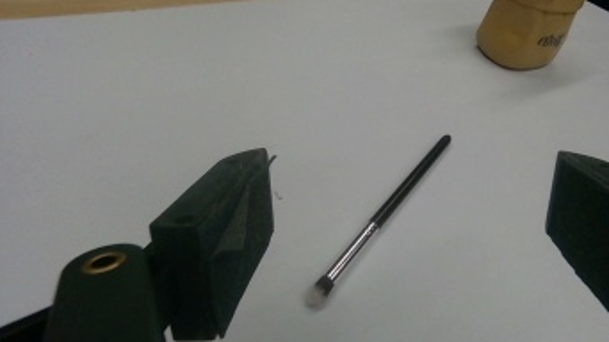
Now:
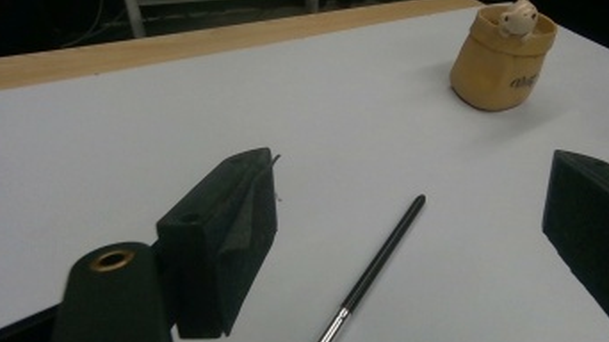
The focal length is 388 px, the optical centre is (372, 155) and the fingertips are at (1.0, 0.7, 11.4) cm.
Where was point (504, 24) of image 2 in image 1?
out of view
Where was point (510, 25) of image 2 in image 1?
out of view
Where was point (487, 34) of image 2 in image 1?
out of view
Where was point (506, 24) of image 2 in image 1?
out of view
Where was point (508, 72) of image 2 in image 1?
[537, 29]
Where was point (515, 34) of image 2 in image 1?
out of view
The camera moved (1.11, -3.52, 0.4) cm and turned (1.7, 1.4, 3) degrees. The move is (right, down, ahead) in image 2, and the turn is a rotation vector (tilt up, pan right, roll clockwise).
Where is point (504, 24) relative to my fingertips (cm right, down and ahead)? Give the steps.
Same point in image 1: out of view, so can't triangulate
Depth by eye ~ 31.4 cm
Right of the camera ~ 10.8 cm
Down from the camera ~ -10.7 cm
Offset = (right, down, depth) - fingertips = (10.8, -10.7, 31.4) - (1.0, 0.7, 11.4) = (9.8, -11.4, 20.0) cm
Between the fingers? no
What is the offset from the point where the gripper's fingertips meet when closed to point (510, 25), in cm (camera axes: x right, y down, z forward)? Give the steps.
Same point in image 1: out of view, so can't triangulate
Depth by eye ~ 31.4 cm
Right of the camera = (x - centre x) * depth / focal length = (510 - 372) * 31.4 / 388 = 11.2 cm
Down from the camera = (y - centre y) * depth / focal length = (25 - 155) * 31.4 / 388 = -10.5 cm
Offset = (right, down, depth) - fingertips = (11.2, -10.5, 31.4) - (1.0, 0.7, 11.4) = (10.2, -11.2, 20.0) cm
Between the fingers? no
